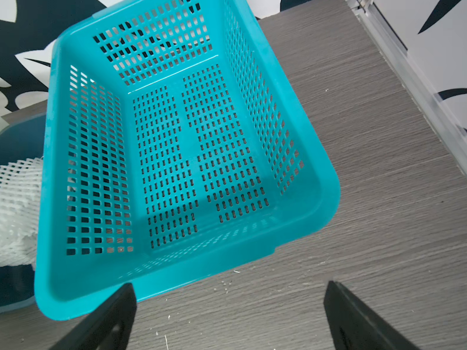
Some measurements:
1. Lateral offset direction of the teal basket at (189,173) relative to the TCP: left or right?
left
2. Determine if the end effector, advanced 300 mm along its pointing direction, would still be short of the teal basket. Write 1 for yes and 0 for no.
0
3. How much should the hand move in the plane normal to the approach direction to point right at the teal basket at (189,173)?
70 mm left / 37 mm down
